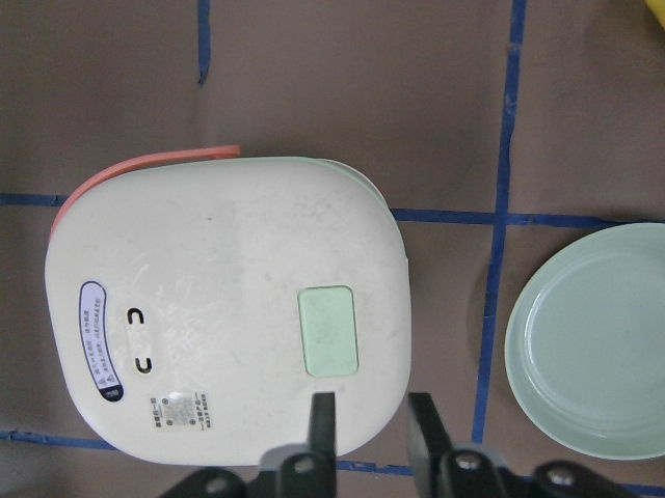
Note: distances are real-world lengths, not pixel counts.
The spot at pixel (70, 292) to the spot at pixel (24, 141), how far? Roughly is fine. Reply in plain English. The spot at pixel (70, 292) and the spot at pixel (24, 141) sit about 253 mm from each other.
Please tell me whether the spot at pixel (300, 260) or the spot at pixel (219, 121) is farther from the camera. Reply in plain English. As for the spot at pixel (300, 260) and the spot at pixel (219, 121), the farther away is the spot at pixel (219, 121).
Based on this photo, what's the distance between the spot at pixel (310, 204) and the spot at pixel (219, 121)? Roughly is fine. Reply in plain English. The estimated distance from the spot at pixel (219, 121) to the spot at pixel (310, 204) is 212 mm.
Q: distance between the spot at pixel (163, 71) and the spot at pixel (300, 260)? Roughly is fine. Reply in plain English. Measured in 3D, the distance from the spot at pixel (163, 71) to the spot at pixel (300, 260) is 259 mm.
